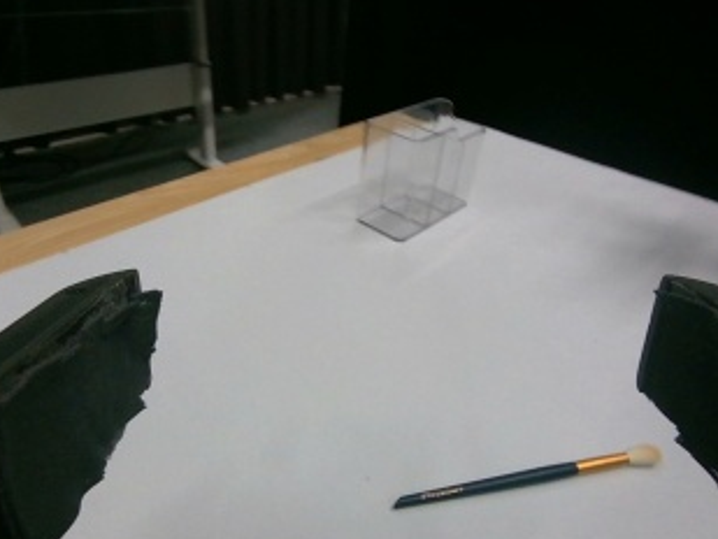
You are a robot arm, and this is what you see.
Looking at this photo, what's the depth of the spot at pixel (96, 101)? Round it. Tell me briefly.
Roughly 160 cm.
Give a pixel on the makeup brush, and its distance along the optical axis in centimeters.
(530, 475), 28 cm
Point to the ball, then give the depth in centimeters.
The camera can't see the ball from here.
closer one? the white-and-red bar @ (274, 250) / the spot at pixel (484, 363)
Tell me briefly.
I can't find the white-and-red bar in this picture.
